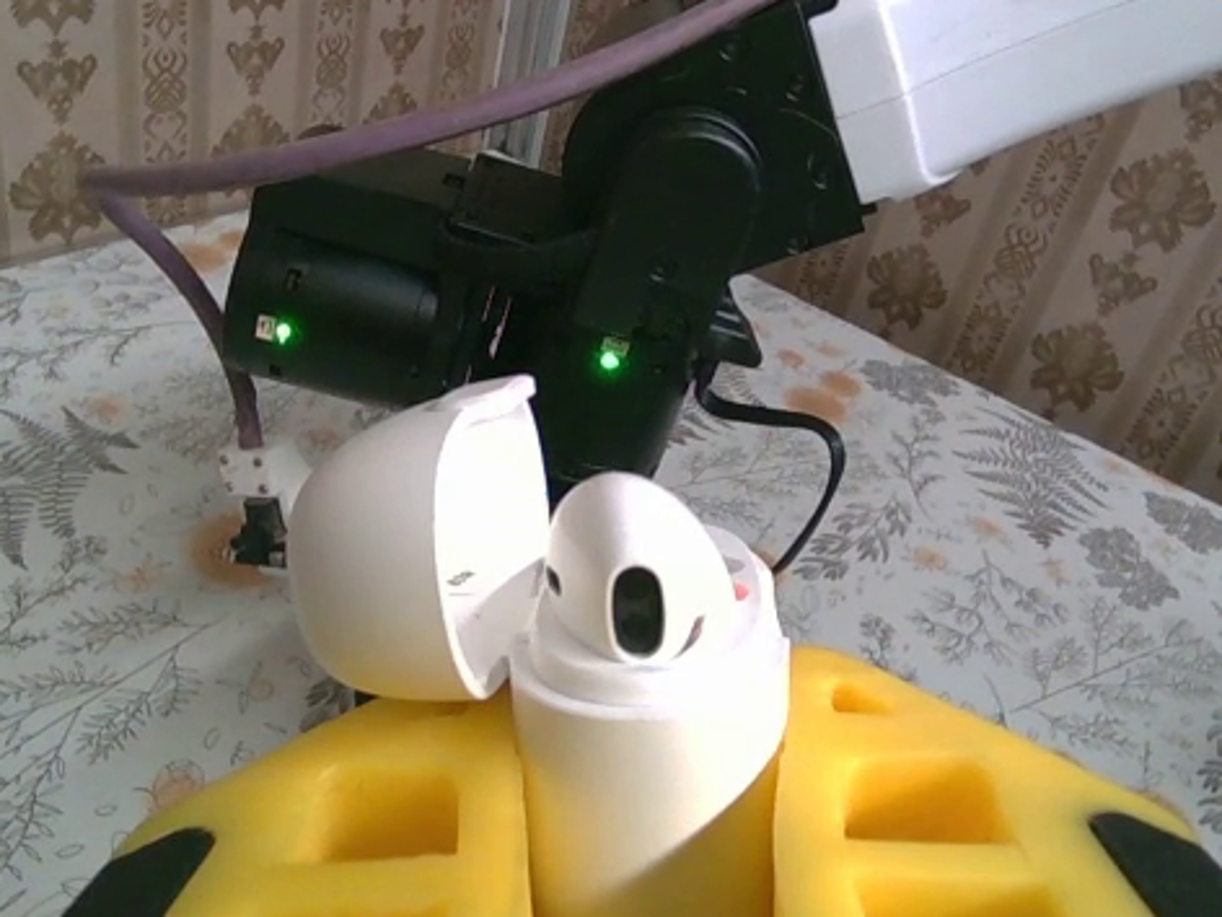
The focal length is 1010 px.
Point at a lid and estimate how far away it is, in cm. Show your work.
Position in the image: (418, 540)
Opposite edges: (418, 407), (418, 698)
Size in the image = 698 - 407 = 291 px
Physical size: about 2.1 cm
Distance = focal length * physical size / size in the image = 1010 * 2.1 / 291 = 7.3 cm
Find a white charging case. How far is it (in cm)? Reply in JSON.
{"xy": [648, 755], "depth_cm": 6.6}
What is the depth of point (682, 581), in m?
0.069
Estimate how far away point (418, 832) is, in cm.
7.0
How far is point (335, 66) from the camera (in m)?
0.775
